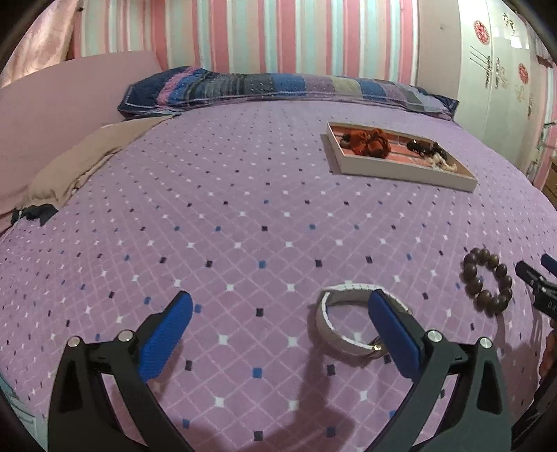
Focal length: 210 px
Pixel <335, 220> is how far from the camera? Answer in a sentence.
The distance between the lens and pixel <335, 220> is 25.4 centimeters.
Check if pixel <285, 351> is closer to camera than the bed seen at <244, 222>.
Yes.
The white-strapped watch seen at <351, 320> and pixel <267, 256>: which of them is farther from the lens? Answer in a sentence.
Comparing how far the white-strapped watch seen at <351, 320> and pixel <267, 256> are from the camera, the farther is pixel <267, 256>.
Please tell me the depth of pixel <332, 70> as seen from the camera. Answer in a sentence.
Pixel <332, 70> lies at roughly 138.0 centimeters from the camera.
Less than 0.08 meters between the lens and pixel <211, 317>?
No.
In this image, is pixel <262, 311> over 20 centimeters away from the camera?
No.
